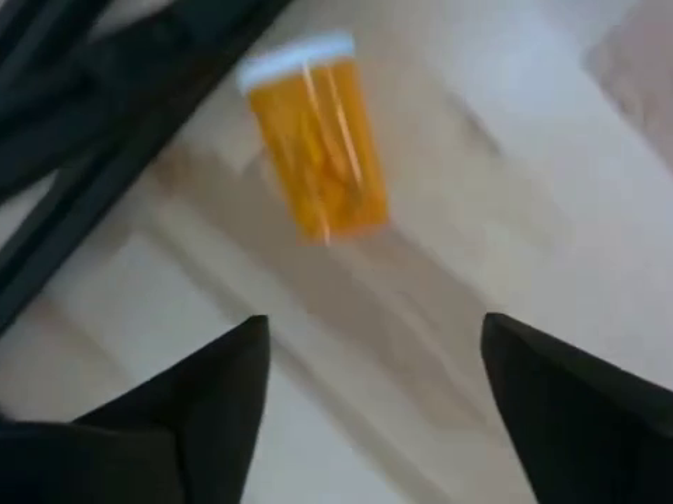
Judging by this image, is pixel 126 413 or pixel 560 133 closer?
pixel 126 413

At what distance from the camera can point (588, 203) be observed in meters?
0.197

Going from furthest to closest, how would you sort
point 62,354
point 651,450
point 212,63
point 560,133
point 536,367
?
point 62,354 → point 560,133 → point 212,63 → point 536,367 → point 651,450

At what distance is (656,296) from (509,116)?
106 millimetres

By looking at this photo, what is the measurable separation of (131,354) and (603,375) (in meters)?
0.222

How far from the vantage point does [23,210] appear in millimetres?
207

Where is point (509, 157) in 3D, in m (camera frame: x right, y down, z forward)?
(0.074, -0.041, 0.195)

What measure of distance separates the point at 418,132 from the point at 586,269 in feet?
0.322

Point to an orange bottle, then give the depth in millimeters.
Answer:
[317,133], 173 millimeters

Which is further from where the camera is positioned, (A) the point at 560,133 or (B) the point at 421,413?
(B) the point at 421,413

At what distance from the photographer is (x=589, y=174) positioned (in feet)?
0.638

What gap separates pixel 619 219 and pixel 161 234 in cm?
20.8

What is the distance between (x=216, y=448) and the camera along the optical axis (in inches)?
2.79

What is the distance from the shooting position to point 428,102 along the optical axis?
0.193m

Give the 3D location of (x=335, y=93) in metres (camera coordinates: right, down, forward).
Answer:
(0.000, -0.059, 0.168)

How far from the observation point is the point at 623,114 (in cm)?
18.8

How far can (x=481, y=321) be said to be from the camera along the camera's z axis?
214 mm

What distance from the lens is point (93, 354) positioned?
23.5 centimetres
